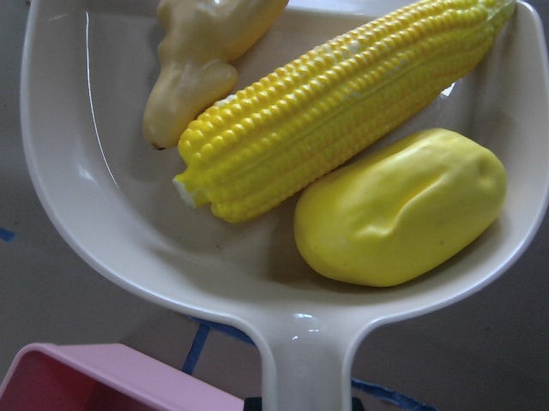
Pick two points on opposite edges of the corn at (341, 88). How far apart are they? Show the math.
Actual size ≈ 4.7 cm
Edge pixels: (315, 47), (375, 141)
Size in pixels = sqrt((375 - 315)^2 + (141 - 47)^2) = 112 px
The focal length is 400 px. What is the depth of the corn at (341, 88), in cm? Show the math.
Distance = focal length * actual size / size in pixels = 400 * 4.7 / 112 = 16.8 cm
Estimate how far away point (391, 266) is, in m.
0.152
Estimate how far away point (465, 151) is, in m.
0.157
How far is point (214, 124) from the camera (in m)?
0.155
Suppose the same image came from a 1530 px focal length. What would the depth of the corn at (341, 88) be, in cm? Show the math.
Distance = focal length * actual size / size in pixels = 1530 * 4.7 / 112 = 64.2 cm
